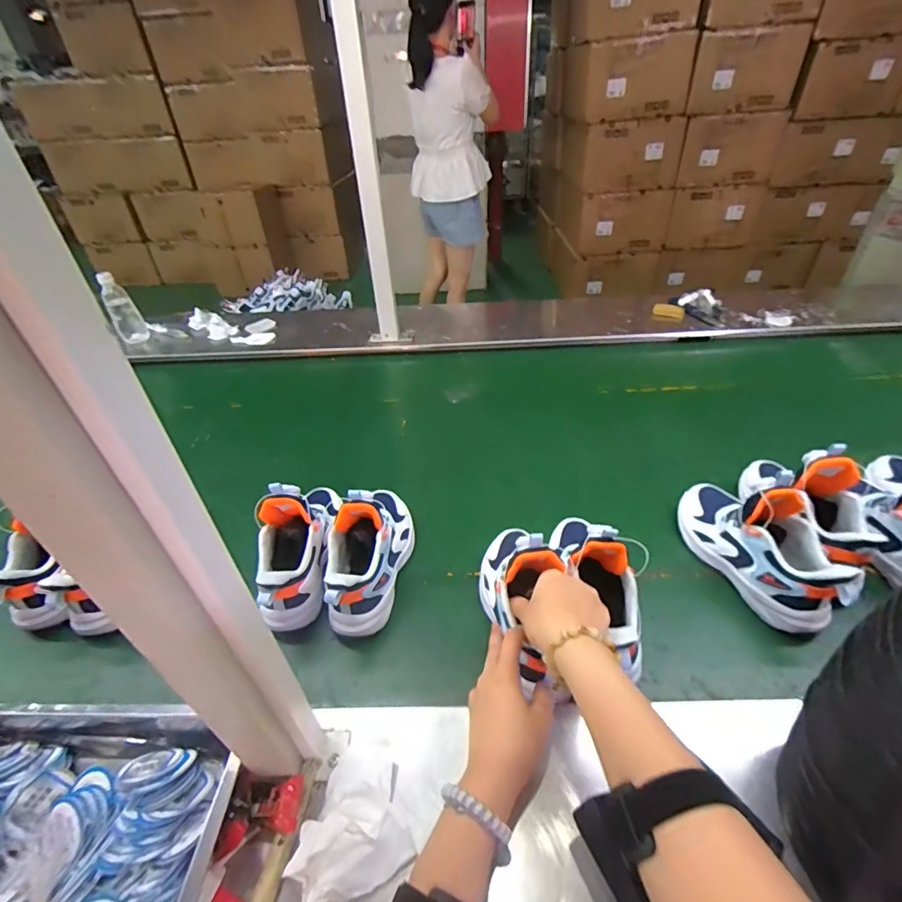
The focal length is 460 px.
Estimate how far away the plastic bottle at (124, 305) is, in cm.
108.7
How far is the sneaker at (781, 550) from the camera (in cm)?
55.1
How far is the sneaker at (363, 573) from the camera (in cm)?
58.4
